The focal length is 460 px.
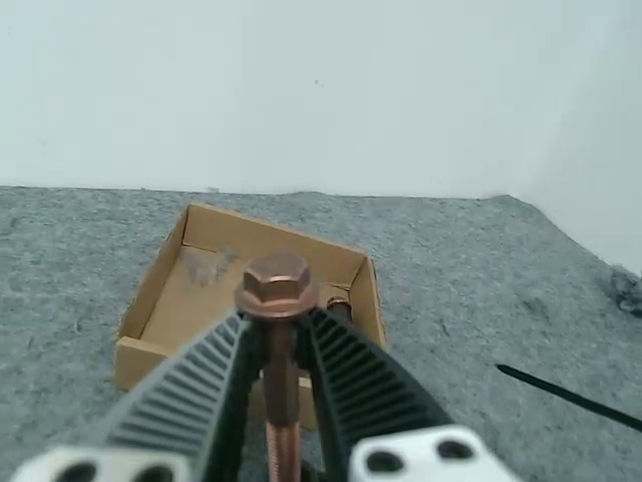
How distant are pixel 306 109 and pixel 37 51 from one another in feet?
0.924

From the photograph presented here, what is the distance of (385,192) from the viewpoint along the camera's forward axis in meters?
0.700

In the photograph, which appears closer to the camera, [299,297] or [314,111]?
[299,297]

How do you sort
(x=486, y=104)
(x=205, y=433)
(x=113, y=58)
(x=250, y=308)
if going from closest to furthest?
(x=205, y=433), (x=250, y=308), (x=113, y=58), (x=486, y=104)

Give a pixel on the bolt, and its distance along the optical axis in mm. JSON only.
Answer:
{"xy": [273, 287], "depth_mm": 113}

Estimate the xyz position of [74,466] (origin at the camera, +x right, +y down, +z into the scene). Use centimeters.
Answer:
(-3.6, 3.4, 6.9)

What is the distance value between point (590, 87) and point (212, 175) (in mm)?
606

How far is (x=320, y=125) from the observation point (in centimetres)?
57.6

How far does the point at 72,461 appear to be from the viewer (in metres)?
0.069

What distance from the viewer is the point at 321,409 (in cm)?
9.8

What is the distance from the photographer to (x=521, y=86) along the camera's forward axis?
68.1 cm

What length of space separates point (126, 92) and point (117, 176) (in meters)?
0.097

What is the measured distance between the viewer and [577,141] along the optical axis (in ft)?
2.453

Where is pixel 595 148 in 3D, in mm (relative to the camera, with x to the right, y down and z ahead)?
(447, -145, 726)

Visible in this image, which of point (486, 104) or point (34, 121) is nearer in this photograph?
point (34, 121)

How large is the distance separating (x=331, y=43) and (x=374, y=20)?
57mm

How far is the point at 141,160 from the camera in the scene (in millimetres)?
518

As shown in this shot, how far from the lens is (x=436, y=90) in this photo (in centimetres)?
62.0
